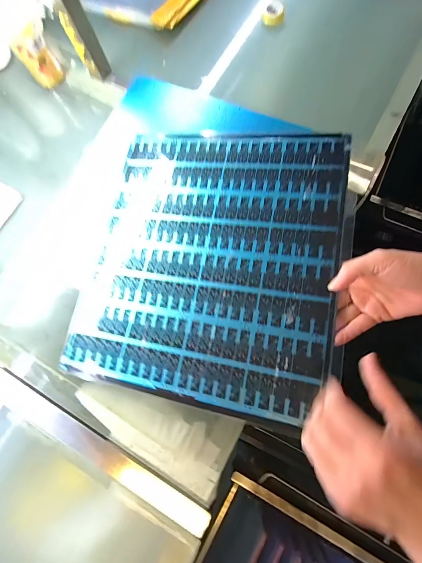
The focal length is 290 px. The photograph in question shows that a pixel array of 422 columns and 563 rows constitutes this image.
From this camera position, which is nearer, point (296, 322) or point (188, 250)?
point (296, 322)

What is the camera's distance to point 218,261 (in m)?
0.385

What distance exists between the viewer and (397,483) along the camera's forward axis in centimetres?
19.3

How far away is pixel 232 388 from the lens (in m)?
0.338

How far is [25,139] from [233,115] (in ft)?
1.597

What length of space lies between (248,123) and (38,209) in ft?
1.226

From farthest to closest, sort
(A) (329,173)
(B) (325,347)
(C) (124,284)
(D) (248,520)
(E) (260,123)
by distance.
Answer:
(D) (248,520) → (E) (260,123) → (C) (124,284) → (A) (329,173) → (B) (325,347)

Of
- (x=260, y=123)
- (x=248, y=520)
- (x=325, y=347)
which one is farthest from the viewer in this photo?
(x=248, y=520)

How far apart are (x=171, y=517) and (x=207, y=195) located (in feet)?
1.375

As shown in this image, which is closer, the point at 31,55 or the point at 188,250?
the point at 188,250

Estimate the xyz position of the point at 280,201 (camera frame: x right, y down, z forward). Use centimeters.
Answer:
(9.5, -10.8, 38.3)

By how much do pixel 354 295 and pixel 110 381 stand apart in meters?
0.321

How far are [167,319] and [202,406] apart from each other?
0.113m

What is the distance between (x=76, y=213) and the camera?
1.536ft

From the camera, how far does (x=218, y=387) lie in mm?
343

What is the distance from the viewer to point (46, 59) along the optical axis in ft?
1.651

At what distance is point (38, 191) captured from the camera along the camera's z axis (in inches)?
19.05

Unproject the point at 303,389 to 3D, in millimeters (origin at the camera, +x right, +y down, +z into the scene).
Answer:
(101, 116, 314)

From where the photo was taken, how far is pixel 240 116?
0.483 meters

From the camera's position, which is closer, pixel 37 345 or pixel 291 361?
pixel 291 361

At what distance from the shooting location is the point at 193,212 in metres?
0.418

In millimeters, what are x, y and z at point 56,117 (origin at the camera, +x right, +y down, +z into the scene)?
(-375, -403, 712)

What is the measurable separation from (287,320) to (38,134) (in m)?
0.729
